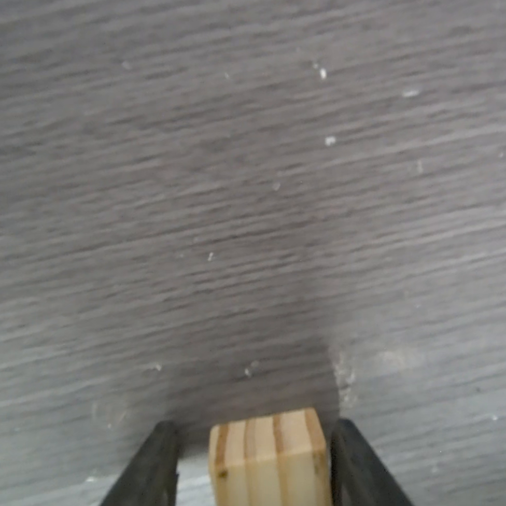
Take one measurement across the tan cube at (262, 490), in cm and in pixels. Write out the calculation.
True size ≈ 2.6 cm
Edges: (215, 499), (328, 478)
Size in pixels = √((328 - 215)² + (499 - 478)²) = 115 px
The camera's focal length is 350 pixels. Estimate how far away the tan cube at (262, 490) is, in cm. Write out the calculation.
Depth = focal length · true size / size in pixels = 350 · 2.6 / 115 = 7.9 cm
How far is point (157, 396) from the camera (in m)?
0.093
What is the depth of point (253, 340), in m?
0.091
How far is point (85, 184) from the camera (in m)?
0.081
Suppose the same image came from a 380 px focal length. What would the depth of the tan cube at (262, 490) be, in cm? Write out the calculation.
Depth = focal length · true size / size in pixels = 380 · 2.6 / 115 = 8.6 cm
